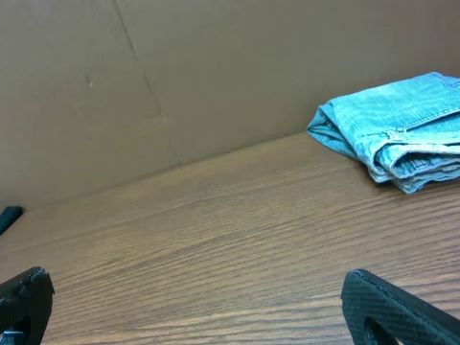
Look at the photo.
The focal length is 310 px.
The gripper needs to line up with the denim @ 420,126; what side-to-side move does that take? Give it in cm.
27.6 to the right
How far does the hand have to reach forward to get level with the denim @ 420,126? Give it in cm. Leave out the unit.
30.2
